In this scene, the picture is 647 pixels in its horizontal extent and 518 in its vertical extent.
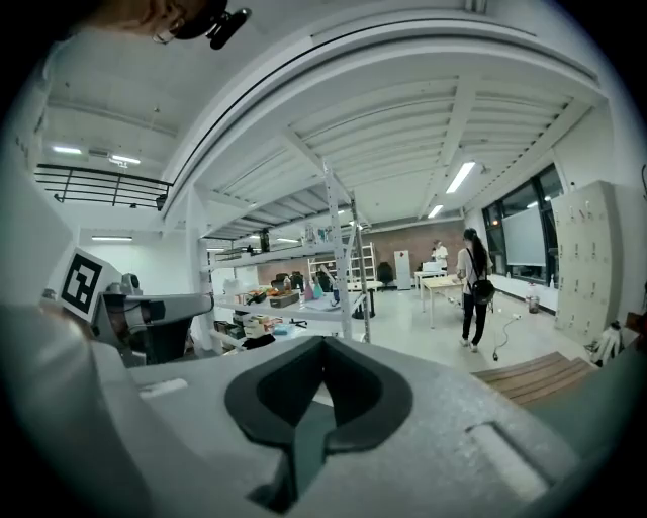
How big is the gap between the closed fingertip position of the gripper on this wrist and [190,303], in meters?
0.14

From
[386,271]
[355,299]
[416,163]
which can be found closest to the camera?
[355,299]

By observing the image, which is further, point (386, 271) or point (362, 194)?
point (386, 271)

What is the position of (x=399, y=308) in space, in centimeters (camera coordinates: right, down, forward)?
(194.0, 122.0, 362.4)

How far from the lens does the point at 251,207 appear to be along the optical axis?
3.786 ft

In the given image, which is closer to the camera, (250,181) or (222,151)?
(222,151)

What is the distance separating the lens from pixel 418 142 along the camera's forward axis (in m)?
1.67

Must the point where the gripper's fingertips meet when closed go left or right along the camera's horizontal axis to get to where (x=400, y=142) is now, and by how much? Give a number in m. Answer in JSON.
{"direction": "right", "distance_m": 1.083}

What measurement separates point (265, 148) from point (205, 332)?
2.55 metres

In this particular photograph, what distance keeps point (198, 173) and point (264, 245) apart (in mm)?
1641

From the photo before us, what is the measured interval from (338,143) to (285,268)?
5104mm

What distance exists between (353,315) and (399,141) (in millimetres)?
3546

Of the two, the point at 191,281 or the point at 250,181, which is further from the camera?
the point at 250,181

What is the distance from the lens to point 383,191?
328.7cm

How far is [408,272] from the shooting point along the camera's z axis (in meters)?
5.22

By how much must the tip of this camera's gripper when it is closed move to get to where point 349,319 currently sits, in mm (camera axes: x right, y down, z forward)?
(147, 278, 722)

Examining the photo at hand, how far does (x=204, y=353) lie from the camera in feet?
5.04

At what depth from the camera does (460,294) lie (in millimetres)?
3393

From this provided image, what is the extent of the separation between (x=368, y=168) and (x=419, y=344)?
9.718 feet

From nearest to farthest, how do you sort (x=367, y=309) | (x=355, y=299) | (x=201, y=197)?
(x=355, y=299), (x=367, y=309), (x=201, y=197)

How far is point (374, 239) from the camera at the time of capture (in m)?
5.54

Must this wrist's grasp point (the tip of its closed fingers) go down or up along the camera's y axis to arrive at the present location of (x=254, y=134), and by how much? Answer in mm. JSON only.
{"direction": "up", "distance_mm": 1289}

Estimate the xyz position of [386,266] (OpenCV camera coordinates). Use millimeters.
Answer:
(2275, 213, 5371)

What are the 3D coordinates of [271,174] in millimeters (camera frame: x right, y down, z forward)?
(-871, -1416, 2243)

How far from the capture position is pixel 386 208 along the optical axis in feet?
14.53

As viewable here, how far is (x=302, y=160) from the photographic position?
1.75 meters

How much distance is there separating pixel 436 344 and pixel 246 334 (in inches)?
99.89
